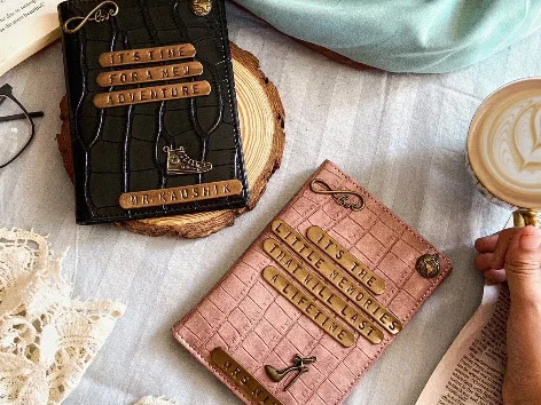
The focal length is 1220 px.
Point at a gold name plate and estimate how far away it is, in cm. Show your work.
Position in the image: (180, 193)
Edges: (119, 201), (242, 185)
Size in pixels = √((242 − 119)² + (201 − 185)²) = 124 px
True size ≈ 7.5 cm
Distance from the camera = focal length × true size ÷ size in pixels = 1220 × 7.5 ÷ 124 = 73.8 cm
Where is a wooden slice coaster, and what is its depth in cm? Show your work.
Position in the image: (255, 150)
Edges: (117, 225), (282, 106)
Size in pixels = √((282 − 117)² + (225 − 106)²) = 203 px
True size ≈ 12.8 cm
Distance from the camera = focal length × true size ÷ size in pixels = 1220 × 12.8 ÷ 203 = 76.9 cm
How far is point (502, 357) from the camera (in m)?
0.74
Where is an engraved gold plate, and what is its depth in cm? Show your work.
Position in the image: (335, 278)
Edges: (272, 228), (400, 328)
Size in pixels = √((400 − 272)² + (328 − 228)²) = 162 px
True size ≈ 9.9 cm
Distance from the camera = focal length × true size ÷ size in pixels = 1220 × 9.9 ÷ 162 = 74.6 cm
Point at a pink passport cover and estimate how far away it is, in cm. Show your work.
Position in the image: (289, 327)
Edges: (229, 387), (397, 217)
Size in pixels = √((397 − 229)² + (387 − 217)²) = 239 px
True size ≈ 14.3 cm
Distance from the camera = focal length × true size ÷ size in pixels = 1220 × 14.3 ÷ 239 = 73.0 cm
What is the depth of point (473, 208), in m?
0.77
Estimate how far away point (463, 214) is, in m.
0.77
